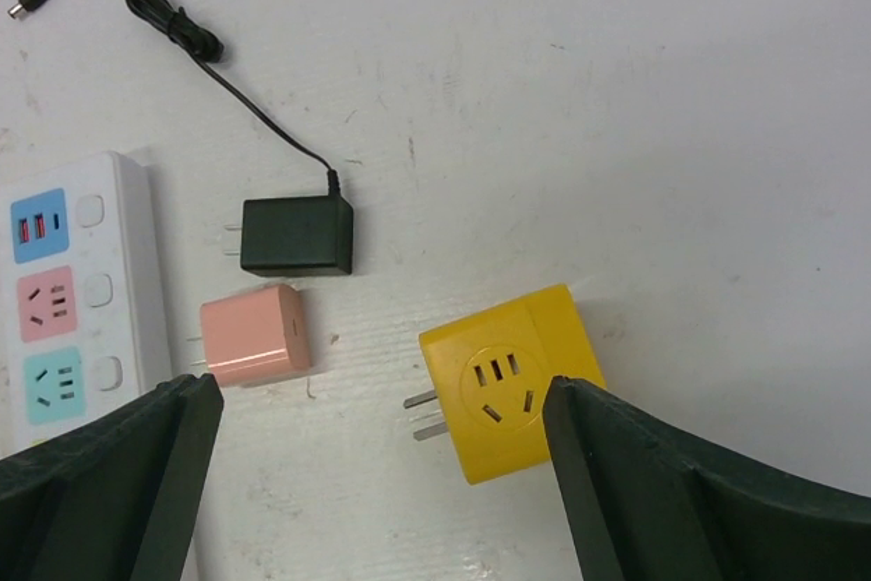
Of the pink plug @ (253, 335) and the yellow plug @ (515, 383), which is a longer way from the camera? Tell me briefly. Looks like the pink plug.
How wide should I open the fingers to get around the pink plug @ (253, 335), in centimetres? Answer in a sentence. That'd be about 4.8 cm.
